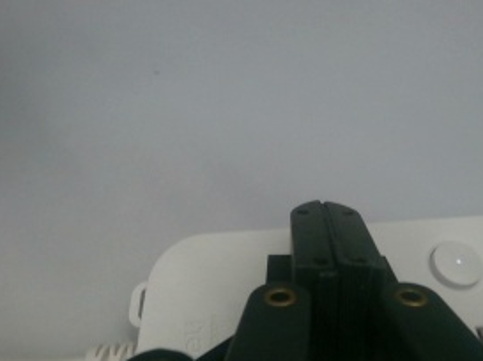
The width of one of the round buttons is 0.6 inches.
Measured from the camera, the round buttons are 4.5 inches away.
